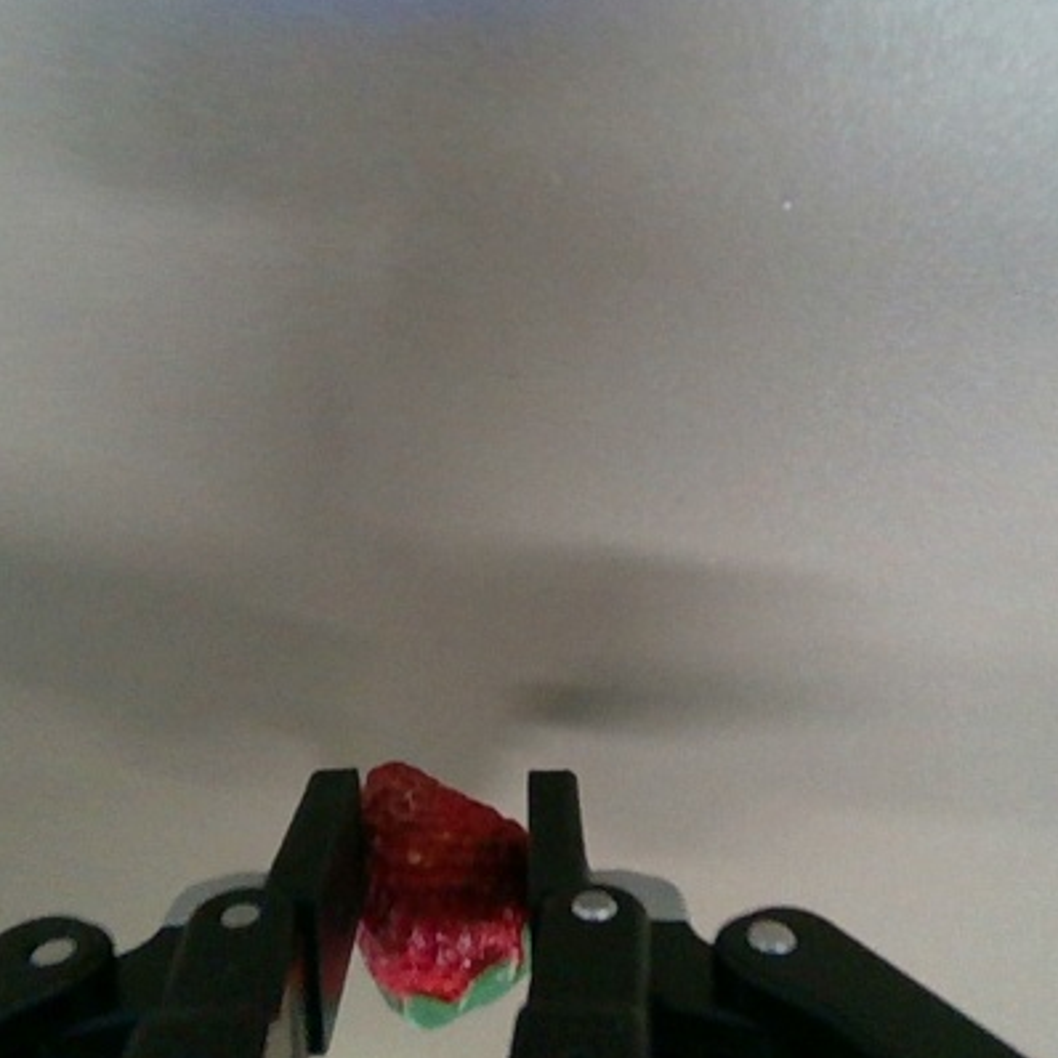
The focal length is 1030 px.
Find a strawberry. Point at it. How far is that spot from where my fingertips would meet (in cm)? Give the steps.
Where the fingertips would meet: at (443, 828), depth ~ 16.4 cm
Strawberry: at (442, 934), depth ~ 15.1 cm
Ahead = object depth - fingertip depth = 15.1 - 16.4 = -1.3 cm
Right of the fingertips ~ 0.1 cm
Down from the fingertips ~ 1.1 cm
Total distance = sqrt(ahead**2 + right**2 + down**2) = sqrt((-1.3)**2 + 0.1**2 + 1.1**2) = 1.7 cm
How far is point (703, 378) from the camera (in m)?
0.16
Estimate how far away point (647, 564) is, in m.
0.17
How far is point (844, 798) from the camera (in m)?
0.19
